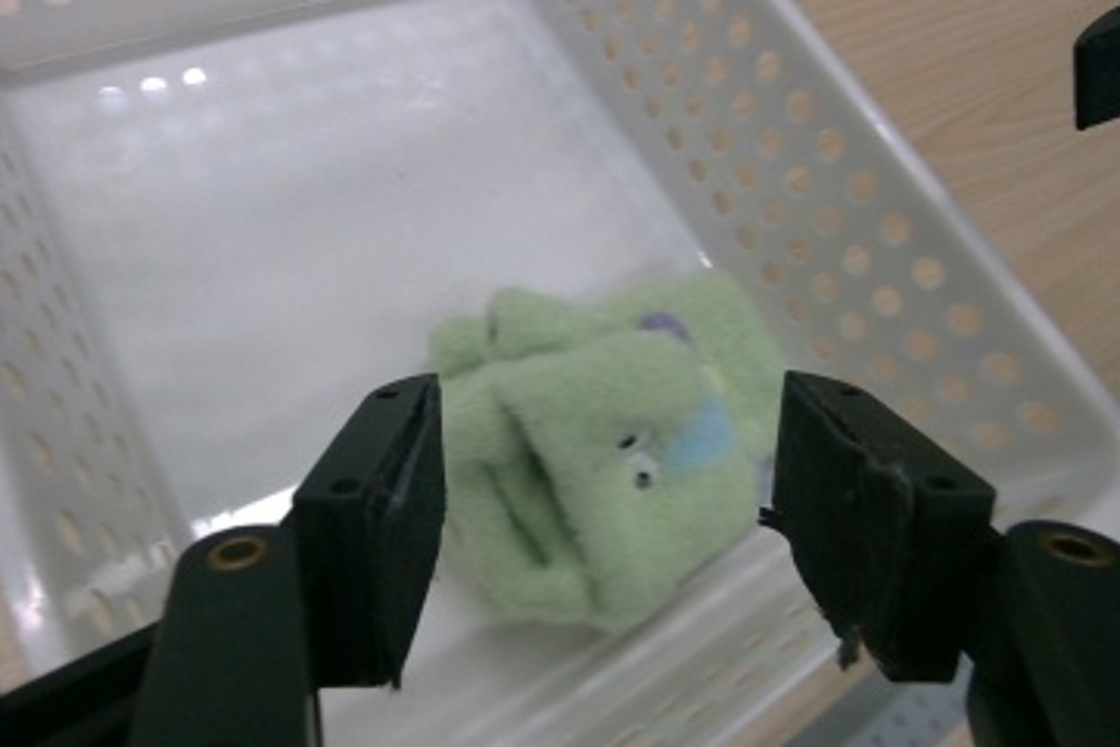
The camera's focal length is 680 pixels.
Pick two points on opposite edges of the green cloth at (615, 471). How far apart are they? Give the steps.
Actual size ≈ 8.1 cm
Opposite edges: (602, 305), (628, 625)
Size in the image = sqrt((628 - 602)^2 + (625 - 305)^2) = 321 px
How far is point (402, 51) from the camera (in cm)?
25.2
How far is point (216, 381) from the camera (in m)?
0.19
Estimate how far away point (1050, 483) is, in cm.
16.7
